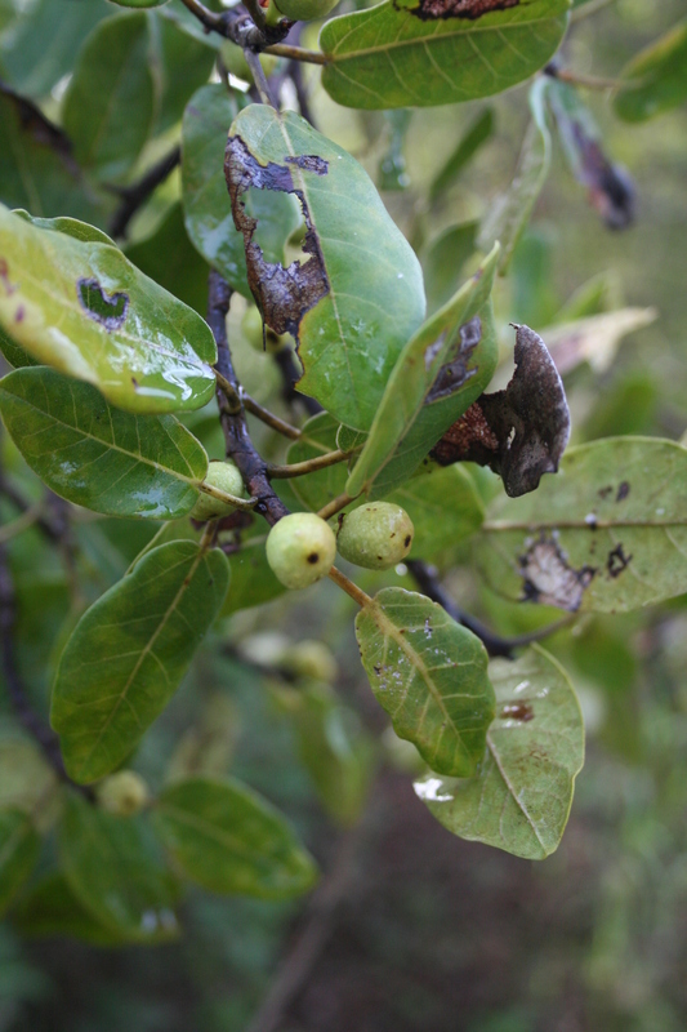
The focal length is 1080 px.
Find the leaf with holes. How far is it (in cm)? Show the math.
Position in the image: (339, 265)
Edge pixels: (270, 107), (375, 412)
Size in the image = sqrt((375 - 270)**2 + (412 - 107)**2) = 323 px
True size ~ 4.9 cm
Distance from the camera = focal length * true size / size in the image = 1080 * 4.9 / 323 = 16.4 cm
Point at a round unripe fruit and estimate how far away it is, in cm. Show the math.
Position in the image: (375, 535)
Edge pixels: (337, 545), (414, 528)
Size in the image = sqrt((414 - 337)**2 + (545 - 528)**2) = 79 px
True size ~ 1.2 cm
Distance from the camera = focal length * true size / size in the image = 1080 * 1.2 / 79 = 16.4 cm
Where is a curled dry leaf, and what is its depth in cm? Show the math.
Position in the image: (514, 422)
Edge pixels: (491, 467), (551, 356)
Size in the image = sqrt((551 - 491)**2 + (467 - 356)**2) = 126 px
True size ~ 1.9 cm
Distance from the camera = focal length * true size / size in the image = 1080 * 1.9 / 126 = 16.3 cm
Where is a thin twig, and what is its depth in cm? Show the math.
Position in the image: (239, 419)
Edge pixels: (210, 272), (272, 525)
Size in the image = sqrt((272 - 210)**2 + (525 - 272)**2) = 260 px
True size ~ 4.2 cm
Distance from the camera = focal length * true size / size in the image = 1080 * 4.2 / 260 = 17.4 cm
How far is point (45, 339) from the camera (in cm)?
13.5
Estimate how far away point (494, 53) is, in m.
0.19
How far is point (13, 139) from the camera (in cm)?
25.0
